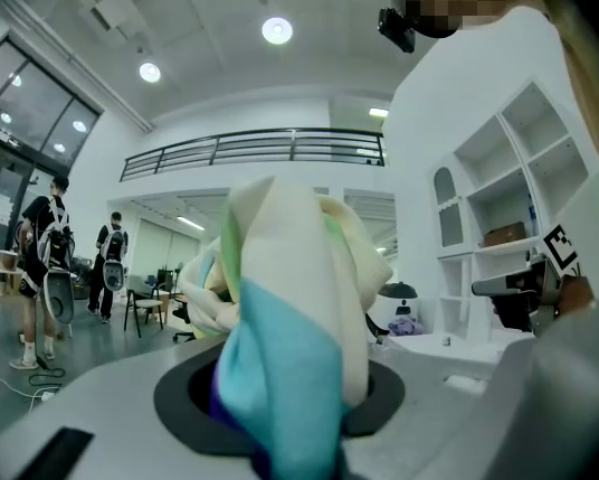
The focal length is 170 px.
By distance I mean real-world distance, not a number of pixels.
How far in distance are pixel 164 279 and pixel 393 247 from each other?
8.962 meters

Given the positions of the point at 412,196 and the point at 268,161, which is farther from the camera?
the point at 268,161

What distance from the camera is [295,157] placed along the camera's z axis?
9.483ft

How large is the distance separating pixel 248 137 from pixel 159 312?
3.626 m

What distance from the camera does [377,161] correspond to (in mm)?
2787

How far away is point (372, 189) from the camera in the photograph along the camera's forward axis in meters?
2.453

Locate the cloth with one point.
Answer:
(292, 327)

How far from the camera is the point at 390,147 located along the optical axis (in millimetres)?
2527

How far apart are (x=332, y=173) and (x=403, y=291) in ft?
6.261

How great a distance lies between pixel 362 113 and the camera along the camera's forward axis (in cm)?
422.3

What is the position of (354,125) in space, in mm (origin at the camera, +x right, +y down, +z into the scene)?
(1771, -3530, 4651)

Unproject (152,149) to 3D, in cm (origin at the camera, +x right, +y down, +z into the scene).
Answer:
(-402.8, -260.8, 340.4)

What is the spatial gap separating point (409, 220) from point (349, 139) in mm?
1931

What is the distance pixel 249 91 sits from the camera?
323.5 centimetres

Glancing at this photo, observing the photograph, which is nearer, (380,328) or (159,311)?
(380,328)

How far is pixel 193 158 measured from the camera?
9.974 feet

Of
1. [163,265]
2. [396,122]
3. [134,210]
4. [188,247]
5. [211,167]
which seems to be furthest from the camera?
[188,247]

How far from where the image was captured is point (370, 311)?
58.71 inches
